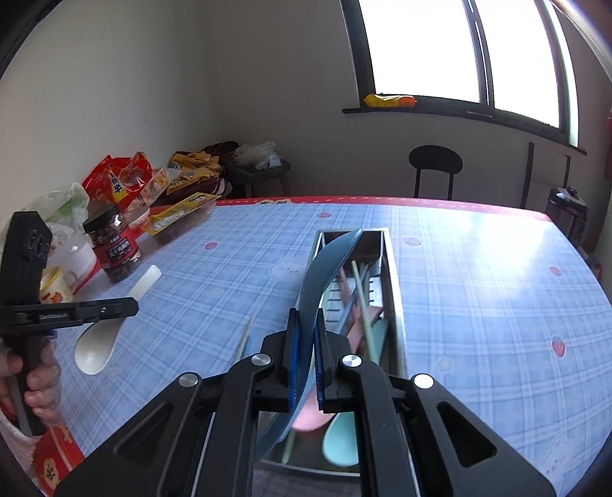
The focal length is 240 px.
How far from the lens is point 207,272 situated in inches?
13.84

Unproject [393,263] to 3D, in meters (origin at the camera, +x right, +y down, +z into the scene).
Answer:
(0.095, 0.010, 0.241)

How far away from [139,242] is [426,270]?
0.642 metres

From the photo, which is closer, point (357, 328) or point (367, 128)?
point (357, 328)

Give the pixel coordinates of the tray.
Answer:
(394, 291)

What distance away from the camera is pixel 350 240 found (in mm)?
117

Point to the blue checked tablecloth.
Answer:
(497,287)

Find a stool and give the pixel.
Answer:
(435, 158)

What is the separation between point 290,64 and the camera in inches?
36.68

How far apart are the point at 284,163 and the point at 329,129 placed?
0.289 meters

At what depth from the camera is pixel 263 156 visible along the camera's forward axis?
1030 millimetres

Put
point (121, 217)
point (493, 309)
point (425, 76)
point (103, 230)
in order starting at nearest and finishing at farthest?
point (493, 309) → point (103, 230) → point (121, 217) → point (425, 76)

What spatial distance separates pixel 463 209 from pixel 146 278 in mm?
547

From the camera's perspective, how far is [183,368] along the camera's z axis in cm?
20.7

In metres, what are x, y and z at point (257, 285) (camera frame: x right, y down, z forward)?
(-0.062, 0.042, 0.308)

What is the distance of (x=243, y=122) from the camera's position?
1175 mm

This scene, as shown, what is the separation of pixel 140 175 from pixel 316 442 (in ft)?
2.973

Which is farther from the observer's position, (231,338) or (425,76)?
(425,76)

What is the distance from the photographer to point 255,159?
1034mm

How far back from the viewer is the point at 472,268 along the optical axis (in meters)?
0.264

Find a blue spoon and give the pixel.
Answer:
(319, 275)
